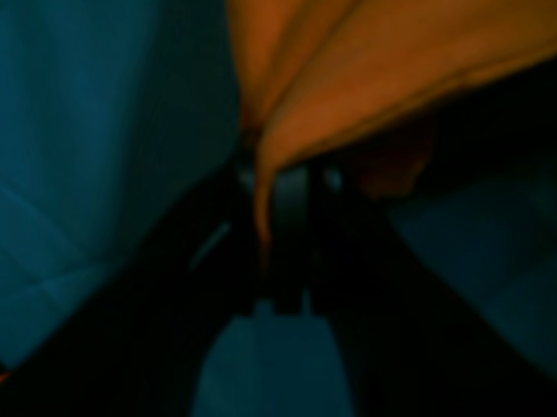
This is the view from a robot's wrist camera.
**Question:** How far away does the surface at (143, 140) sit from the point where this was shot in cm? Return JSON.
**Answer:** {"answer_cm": 21.4}

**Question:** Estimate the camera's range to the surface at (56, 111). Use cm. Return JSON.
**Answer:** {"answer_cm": 23.1}

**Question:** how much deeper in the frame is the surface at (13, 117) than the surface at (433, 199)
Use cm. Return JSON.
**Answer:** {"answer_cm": 6.5}

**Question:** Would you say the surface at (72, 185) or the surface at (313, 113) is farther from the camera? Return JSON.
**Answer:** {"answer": "surface at (72, 185)"}

